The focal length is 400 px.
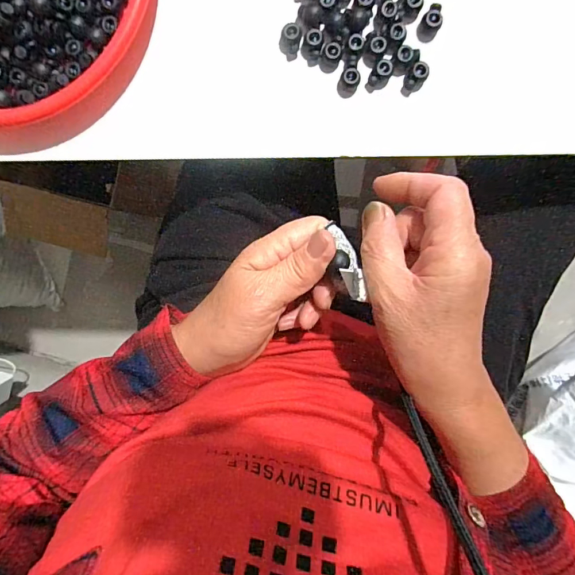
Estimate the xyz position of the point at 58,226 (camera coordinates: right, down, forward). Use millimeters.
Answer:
(-473, -125, 796)

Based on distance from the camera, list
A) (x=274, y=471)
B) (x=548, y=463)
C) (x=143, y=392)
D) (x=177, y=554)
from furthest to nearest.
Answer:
1. (x=548, y=463)
2. (x=143, y=392)
3. (x=274, y=471)
4. (x=177, y=554)

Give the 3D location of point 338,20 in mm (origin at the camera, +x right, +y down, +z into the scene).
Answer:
(37, -198, 302)

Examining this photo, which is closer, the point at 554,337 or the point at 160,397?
the point at 160,397

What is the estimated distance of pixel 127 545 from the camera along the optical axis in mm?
172

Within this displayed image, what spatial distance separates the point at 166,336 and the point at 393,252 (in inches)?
6.10

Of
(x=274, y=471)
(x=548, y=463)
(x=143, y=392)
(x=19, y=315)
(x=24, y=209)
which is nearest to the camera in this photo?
(x=274, y=471)

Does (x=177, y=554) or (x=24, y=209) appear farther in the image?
(x=24, y=209)

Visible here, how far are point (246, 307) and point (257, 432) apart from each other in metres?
0.09

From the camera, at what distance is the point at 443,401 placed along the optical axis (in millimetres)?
233

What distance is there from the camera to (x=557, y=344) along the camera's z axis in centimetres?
84.1

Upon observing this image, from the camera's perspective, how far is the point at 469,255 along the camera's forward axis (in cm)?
21.2

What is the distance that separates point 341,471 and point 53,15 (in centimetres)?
37.6

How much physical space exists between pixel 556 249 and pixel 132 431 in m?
0.42

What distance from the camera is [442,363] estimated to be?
223mm

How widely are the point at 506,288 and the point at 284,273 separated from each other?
269mm

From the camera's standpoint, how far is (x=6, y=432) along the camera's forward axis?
10.65 inches

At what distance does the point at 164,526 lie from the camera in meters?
0.18

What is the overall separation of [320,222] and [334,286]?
0.04 meters

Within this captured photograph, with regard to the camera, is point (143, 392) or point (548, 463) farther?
point (548, 463)

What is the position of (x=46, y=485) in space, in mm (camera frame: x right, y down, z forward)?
(-171, 140, 270)

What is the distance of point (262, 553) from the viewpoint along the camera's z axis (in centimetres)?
19.1

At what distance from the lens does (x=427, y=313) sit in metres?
0.22
